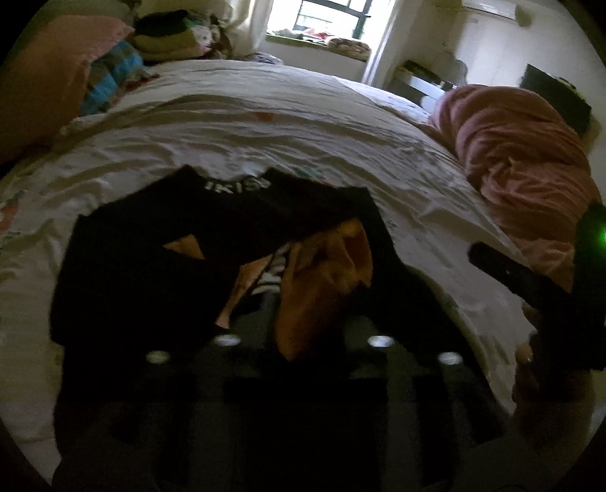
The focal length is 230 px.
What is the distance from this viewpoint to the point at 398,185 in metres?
0.40

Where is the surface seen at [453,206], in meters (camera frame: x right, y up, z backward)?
(0.320, 0.075, -0.413)

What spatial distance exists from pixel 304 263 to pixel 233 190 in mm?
139

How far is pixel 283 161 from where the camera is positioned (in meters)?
0.37

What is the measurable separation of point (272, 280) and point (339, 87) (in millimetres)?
1207

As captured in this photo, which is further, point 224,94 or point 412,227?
point 224,94

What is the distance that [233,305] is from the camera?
0.580ft

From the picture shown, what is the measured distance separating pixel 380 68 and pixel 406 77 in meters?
0.35

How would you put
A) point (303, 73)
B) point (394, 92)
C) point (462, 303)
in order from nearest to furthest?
1. point (462, 303)
2. point (303, 73)
3. point (394, 92)

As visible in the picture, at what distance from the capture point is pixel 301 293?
0.20 m

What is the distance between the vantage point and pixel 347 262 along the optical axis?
23.3cm

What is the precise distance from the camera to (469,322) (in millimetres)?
225

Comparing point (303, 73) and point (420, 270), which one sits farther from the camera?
point (303, 73)

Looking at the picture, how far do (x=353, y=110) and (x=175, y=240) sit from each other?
2.431 feet

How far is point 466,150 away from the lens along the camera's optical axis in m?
0.57

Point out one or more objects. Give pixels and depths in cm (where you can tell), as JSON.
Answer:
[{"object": "white printed bedsheet", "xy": [265, 125], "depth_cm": 43.4}, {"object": "small black garment", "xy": [197, 242], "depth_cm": 21.7}, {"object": "pink rumpled blanket", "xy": [523, 167]}]

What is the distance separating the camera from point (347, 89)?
1032 millimetres

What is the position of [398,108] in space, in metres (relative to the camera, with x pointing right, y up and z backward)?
(0.489, 0.678, -0.978)
